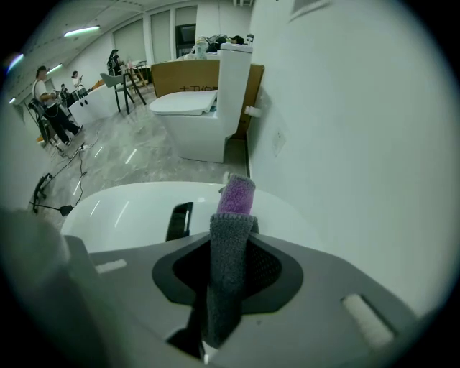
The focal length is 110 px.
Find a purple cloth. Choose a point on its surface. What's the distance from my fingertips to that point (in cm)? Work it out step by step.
Where the fingertips would meet: at (222, 230), depth ≈ 10.7 cm
Purple cloth: at (237, 197), depth ≈ 9.5 cm
Forward = object depth − fingertip depth = 9.5 − 10.7 = -1.2 cm
Right of the fingertips ≈ 1.5 cm
Down from the fingertips ≈ -3.7 cm
Straight-line distance = √(forward² + right² + down²) = √((-1.2)² + 1.5² + (-3.7)²) = 4.2 cm
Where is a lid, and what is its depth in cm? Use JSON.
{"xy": [180, 103], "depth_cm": 54.1}
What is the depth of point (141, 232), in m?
0.14
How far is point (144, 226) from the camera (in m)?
0.14
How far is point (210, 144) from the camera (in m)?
0.70
